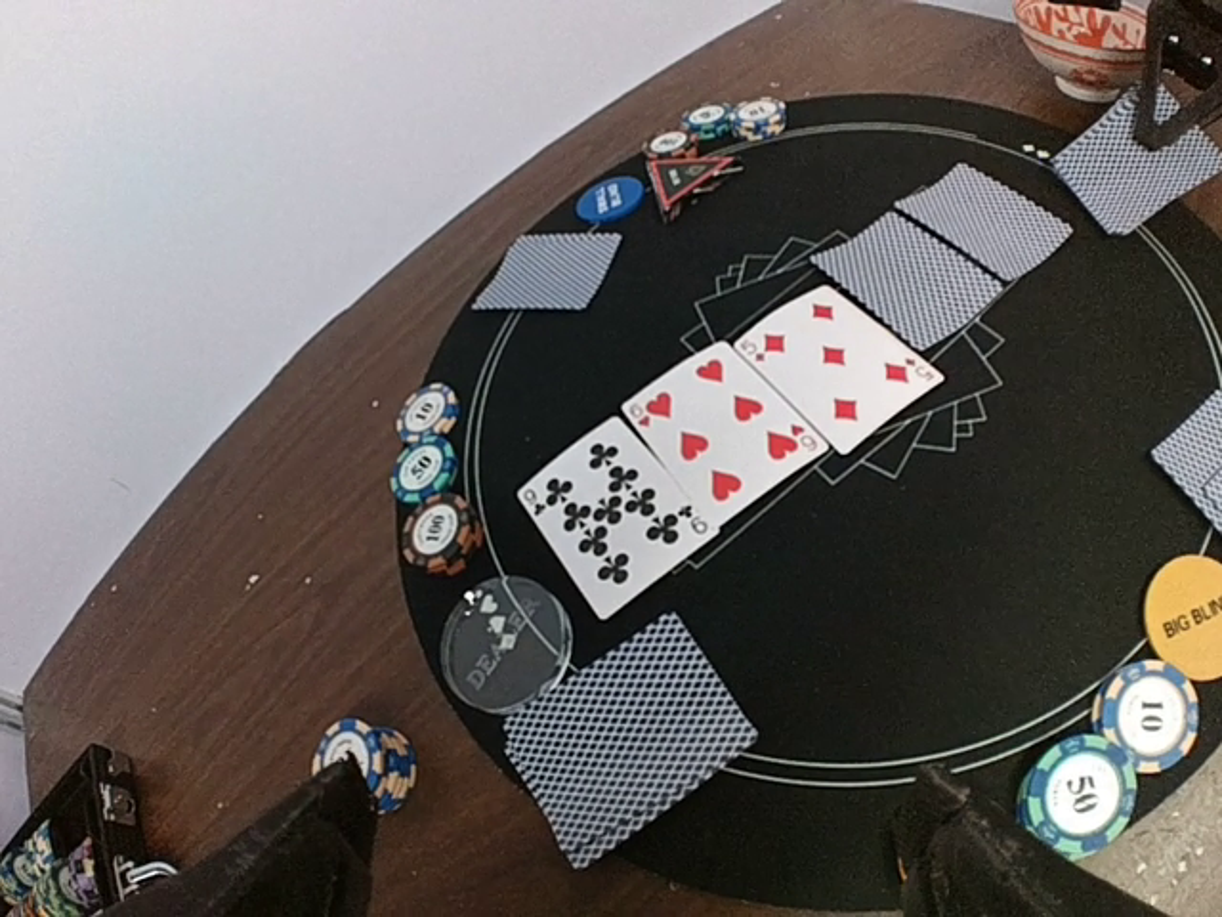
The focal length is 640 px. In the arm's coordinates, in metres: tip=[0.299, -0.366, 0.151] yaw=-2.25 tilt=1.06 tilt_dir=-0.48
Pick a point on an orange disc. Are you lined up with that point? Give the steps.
Orange disc: pixel (1186, 591)
Where the gripper would land if lowered vertically: (758, 836)
Error right in the image: about 0.173 m
Error up in the image: about 0.056 m
Image right, in the arm's axes = (cos(yaw), sin(yaw)) = (cos(-2.25), sin(-2.25)) = (-0.628, -0.778)
Image up, in the arm's axes = (-sin(yaw), cos(yaw)) = (0.778, -0.628)
Move = error right * image right + error up * image up = 0.173 * (-0.628, -0.778) + 0.056 * (0.778, -0.628) = (-0.065, -0.170) m
New position = tip + move = (0.299, -0.366) + (-0.065, -0.170) = (0.234, -0.536) m
Distance to move = sqrt((-0.065)^2 + (-0.170)^2) = 0.182 m
Lined up (within 0.02 m)? 0.182 >= 0.02, so no
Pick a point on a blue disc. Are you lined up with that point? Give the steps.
Blue disc: pixel (613, 199)
Where the gripper would land if lowered vertically: (758, 836)
Error right in the image: about -0.055 m
Error up in the image: about 0.375 m
Image right, in the arm's axes = (cos(yaw), sin(yaw)) = (cos(-2.25), sin(-2.25)) = (-0.628, -0.778)
Image up, in the arm's axes = (-sin(yaw), cos(yaw)) = (0.778, -0.628)
Move = error right * image right + error up * image up = -0.055 * (-0.628, -0.778) + 0.375 * (0.778, -0.628) = (0.326, -0.193) m
New position = tip + move = (0.299, -0.366) + (0.326, -0.193) = (0.625, -0.559) m
Distance to move = sqrt(0.326^2 + (-0.193)^2) = 0.379 m
Lined up (within 0.02 m)? 0.379 >= 0.02, so no
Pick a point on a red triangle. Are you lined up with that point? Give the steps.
Red triangle: pixel (676, 176)
Where the gripper would land if lowered vertically: (758, 836)
Error right in the image: about -0.008 m
Error up in the image: about 0.370 m
Image right, in the arm's axes = (cos(yaw), sin(yaw)) = (cos(-2.25), sin(-2.25)) = (-0.628, -0.778)
Image up, in the arm's axes = (-sin(yaw), cos(yaw)) = (0.778, -0.628)
Move = error right * image right + error up * image up = -0.008 * (-0.628, -0.778) + 0.370 * (0.778, -0.628) = (0.293, -0.226) m
New position = tip + move = (0.299, -0.366) + (0.293, -0.226) = (0.592, -0.592) m
Distance to move = sqrt(0.293^2 + (-0.226)^2) = 0.370 m
Lined up (within 0.02 m)? 0.370 >= 0.02, so no
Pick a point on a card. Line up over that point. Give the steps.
Card: pixel (617, 520)
Where the gripper would land if lowered vertically: (758, 836)
Error right in the image: about -0.052 m
Error up in the image: about 0.134 m
Image right, in the arm's axes = (cos(yaw), sin(yaw)) = (cos(-2.25), sin(-2.25)) = (-0.628, -0.778)
Image up, in the arm's axes = (-sin(yaw), cos(yaw)) = (0.778, -0.628)
Move = error right * image right + error up * image up = -0.052 * (-0.628, -0.778) + 0.134 * (0.778, -0.628) = (0.137, -0.044) m
New position = tip + move = (0.299, -0.366) + (0.137, -0.044) = (0.436, -0.410) m
Distance to move = sqrt(0.137^2 + (-0.044)^2) = 0.144 m
Lined up before moving (within 0.02 m)? 0.144 >= 0.02, so no
